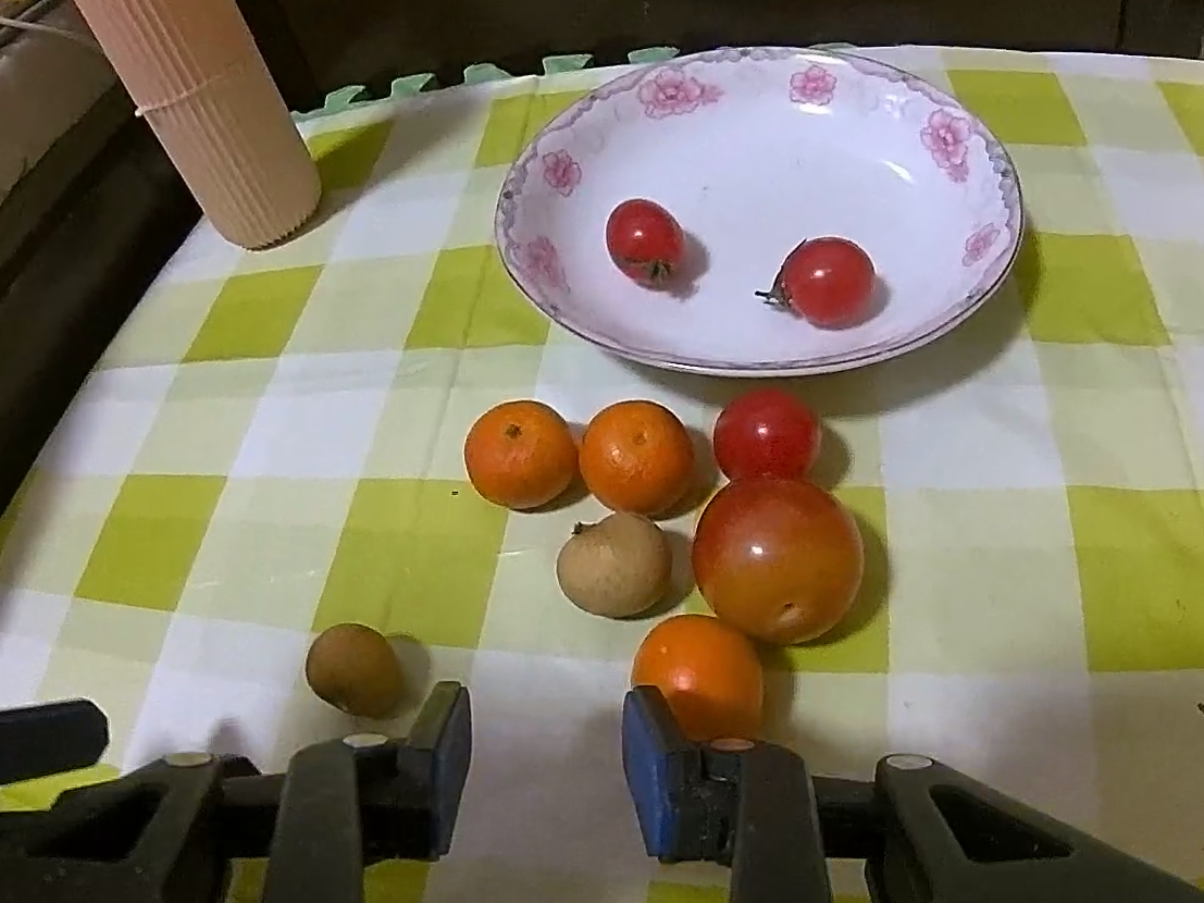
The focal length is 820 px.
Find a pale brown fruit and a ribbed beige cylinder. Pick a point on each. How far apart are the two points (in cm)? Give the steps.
Pale brown fruit: at (612, 564), depth: about 20.1 cm
Ribbed beige cylinder: at (188, 65), depth: about 26.5 cm
Offset across the image: about 24.8 cm
Depth offset = 26.5 - 20.1 = 6.4 cm
Straight-line distance = sqrt(offset across the image^2 + depth offset^2) = sqrt(24.8^2 + 6.4^2) = 25.6 cm
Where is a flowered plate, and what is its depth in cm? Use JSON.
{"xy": [951, 141], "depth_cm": 24.5}
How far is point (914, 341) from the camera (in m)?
0.197
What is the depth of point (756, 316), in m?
0.251
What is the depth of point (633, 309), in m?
0.262
